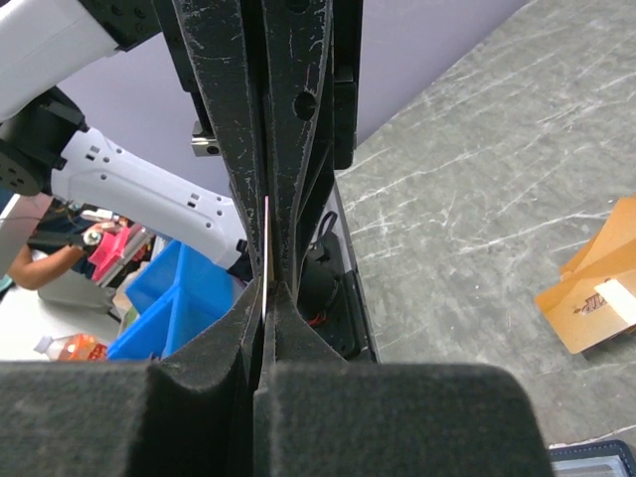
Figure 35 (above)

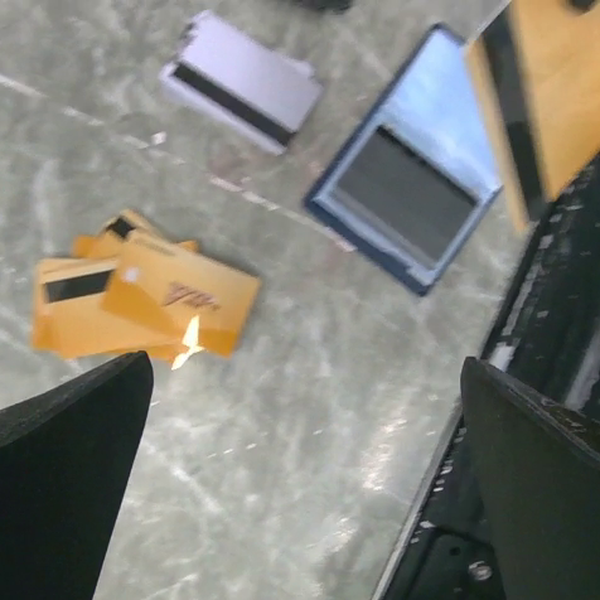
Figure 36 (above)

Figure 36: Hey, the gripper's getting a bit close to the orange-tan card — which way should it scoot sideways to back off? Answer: right
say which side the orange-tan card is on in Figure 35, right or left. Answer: right
